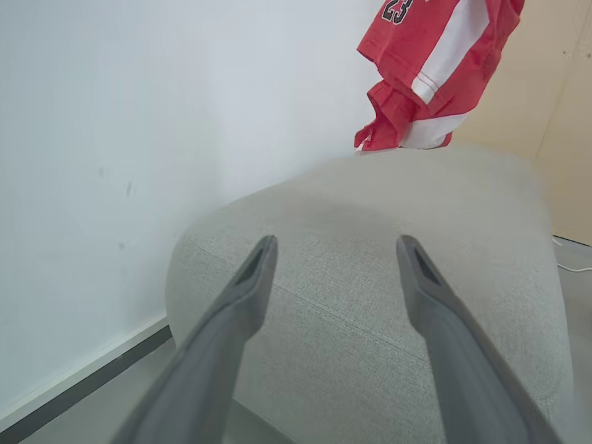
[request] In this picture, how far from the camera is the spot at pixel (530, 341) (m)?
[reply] approx. 0.275 metres
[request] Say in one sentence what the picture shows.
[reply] A gripper's two fingers point towards a grey upholstered seat by a pale wall, with a red and white piece of clothing above it.
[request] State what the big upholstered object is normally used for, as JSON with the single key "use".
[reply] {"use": "sitting on"}
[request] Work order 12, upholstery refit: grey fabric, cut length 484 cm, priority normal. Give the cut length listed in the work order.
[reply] 484 cm
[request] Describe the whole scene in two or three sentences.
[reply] A rounded, grey upholstered piece of furniture stands against a pale wall with a white baseboard. A red and white garment hangs into view at the top, just above the upholstery. Two dark gripper fingers reach in from the bottom of the frame.
